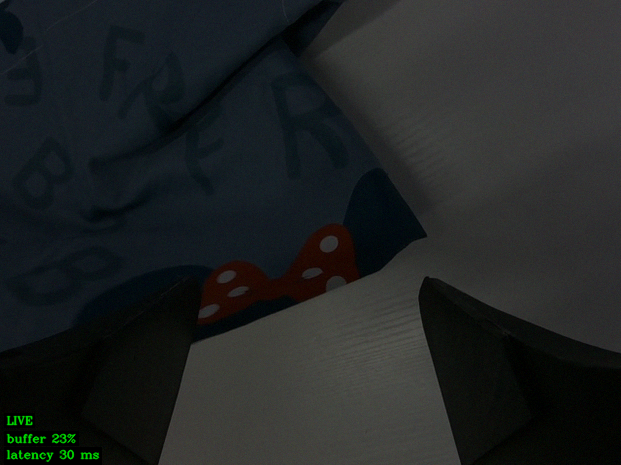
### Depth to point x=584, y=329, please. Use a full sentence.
The depth of point x=584, y=329 is 0.190 m.

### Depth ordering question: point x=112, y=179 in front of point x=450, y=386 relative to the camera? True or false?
False

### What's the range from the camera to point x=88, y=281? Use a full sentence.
From where the picture was taken, point x=88, y=281 is about 0.312 m away.

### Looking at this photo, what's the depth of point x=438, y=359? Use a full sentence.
From where the picture was taken, point x=438, y=359 is about 0.126 m away.

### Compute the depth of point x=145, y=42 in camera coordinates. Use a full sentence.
Point x=145, y=42 sits 0.277 m from the camera.

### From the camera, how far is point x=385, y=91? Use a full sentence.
Point x=385, y=91 is at a depth of 0.214 m.

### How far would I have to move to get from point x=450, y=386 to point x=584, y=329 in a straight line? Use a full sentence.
The straight-line distance between point x=450, y=386 and point x=584, y=329 is 0.121 m.

